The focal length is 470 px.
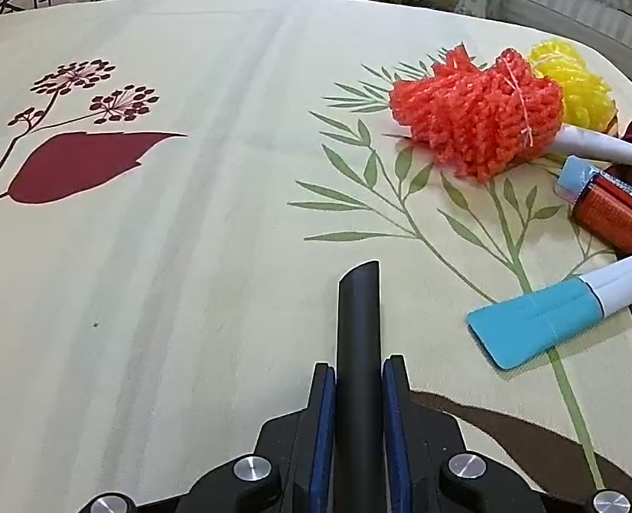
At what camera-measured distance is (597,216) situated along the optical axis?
17.7 cm

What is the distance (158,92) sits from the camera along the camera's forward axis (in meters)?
0.244

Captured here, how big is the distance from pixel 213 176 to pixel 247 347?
0.279 ft

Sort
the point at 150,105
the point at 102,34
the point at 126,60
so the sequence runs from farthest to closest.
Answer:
the point at 102,34
the point at 126,60
the point at 150,105

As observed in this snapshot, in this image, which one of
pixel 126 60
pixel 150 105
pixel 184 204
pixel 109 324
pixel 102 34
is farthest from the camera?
pixel 102 34

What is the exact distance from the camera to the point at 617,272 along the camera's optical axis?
154 mm

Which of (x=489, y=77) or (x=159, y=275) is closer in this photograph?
(x=159, y=275)

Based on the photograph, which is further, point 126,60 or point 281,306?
point 126,60

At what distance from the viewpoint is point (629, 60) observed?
1239 millimetres

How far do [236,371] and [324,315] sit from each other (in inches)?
1.33

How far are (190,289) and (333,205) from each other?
6.7cm

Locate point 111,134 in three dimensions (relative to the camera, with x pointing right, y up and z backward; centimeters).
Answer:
(-10.2, 5.9, -21.1)

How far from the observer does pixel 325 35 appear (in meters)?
0.321

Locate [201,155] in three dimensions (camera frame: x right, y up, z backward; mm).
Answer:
(-51, 45, -202)

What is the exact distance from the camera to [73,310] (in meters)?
0.140

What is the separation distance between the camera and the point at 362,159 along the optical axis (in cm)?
20.8

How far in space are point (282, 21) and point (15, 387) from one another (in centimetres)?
32.0

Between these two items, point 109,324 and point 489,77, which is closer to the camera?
point 109,324

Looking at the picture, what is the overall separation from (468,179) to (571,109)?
0.247ft

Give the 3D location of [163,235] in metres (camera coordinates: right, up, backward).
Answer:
(-0.056, 0.008, -0.166)

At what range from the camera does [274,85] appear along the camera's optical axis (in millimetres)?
255

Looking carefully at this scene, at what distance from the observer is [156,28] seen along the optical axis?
32.1cm

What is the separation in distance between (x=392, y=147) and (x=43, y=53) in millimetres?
276
